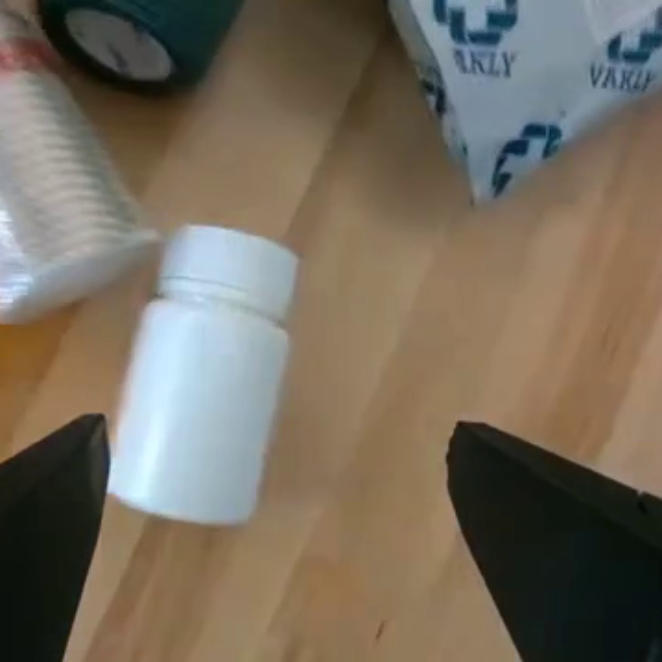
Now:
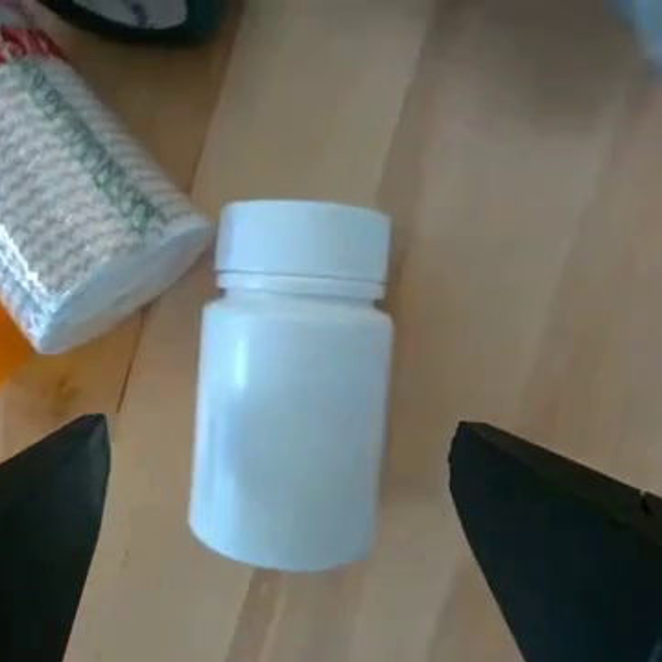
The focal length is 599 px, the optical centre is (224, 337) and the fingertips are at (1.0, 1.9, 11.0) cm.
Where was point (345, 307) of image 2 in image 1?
[262, 320]
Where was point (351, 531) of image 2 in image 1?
[245, 494]
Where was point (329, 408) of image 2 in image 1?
[241, 395]
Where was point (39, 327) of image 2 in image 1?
[8, 297]
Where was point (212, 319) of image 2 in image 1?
[154, 315]
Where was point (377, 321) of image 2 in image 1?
[279, 334]
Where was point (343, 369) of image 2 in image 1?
[255, 366]
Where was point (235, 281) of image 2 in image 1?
[183, 286]
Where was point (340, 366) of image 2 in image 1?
[253, 363]
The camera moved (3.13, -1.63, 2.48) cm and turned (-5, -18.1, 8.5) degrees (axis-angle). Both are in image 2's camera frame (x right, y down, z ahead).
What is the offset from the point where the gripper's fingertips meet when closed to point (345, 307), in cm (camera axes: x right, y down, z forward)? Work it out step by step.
Same point in image 1: (262, 320)
Lens distortion: small
With the camera's turn undone = (262, 320) rotated by (5, 18.1, -8.5) degrees = (456, 243)
Parallax in x = 456 - 345 = 111 px
Pixels from centre = 456 - 224 = 232 px
Depth = (focal length * move right - pixels from centre * move ahead) / parallax = (599 * 3.13 - 232 * 2.48) / 111 = (1874.87 - 575.36) / 111 = 1299.51 / 111 = 11.7 cm
Right of the camera = (x - centre x) * depth / focal length = (345 - 224) * 11.7 / 599 = 2.4 cm
Down from the camera = (y - centre y) * depth / focal length = (307 - 337) * 11.7 / 599 = -0.6 cm
Offset = (right, down, depth) - fingertips = (2.4, -0.6, 11.7) - (1.0, 1.9, 11.0) = (1.4, -2.5, 0.7) cm
Would closing now pinch that exact spot? no
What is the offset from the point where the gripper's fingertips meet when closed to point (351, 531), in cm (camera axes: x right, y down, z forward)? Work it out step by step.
Same point in image 1: (245, 494)
Lens distortion: small
With the camera's turn undone = (245, 494) rotated by (5, 18.1, -8.5) degrees = (461, 428)
Parallax in x = 461 - 351 = 110 px
Pixels from centre = 461 - 224 = 237 px
Depth = (focal length * move right - pixels from centre * move ahead) / parallax = (599 * 3.13 - 237 * 2.48) / 110 = (1874.87 - 587.76) / 110 = 1287.11 / 110 = 11.7 cm
Right of the camera = (x - centre x) * depth / focal length = (351 - 224) * 11.7 / 599 = 2.5 cm
Down from the camera = (y - centre y) * depth / focal length = (531 - 337) * 11.7 / 599 = 3.8 cm
Offset = (right, down, depth) - fingertips = (2.5, 3.8, 11.7) - (1.0, 1.9, 11.0) = (1.5, 1.9, 0.7) cm
Would closing now pinch that exact spot? no
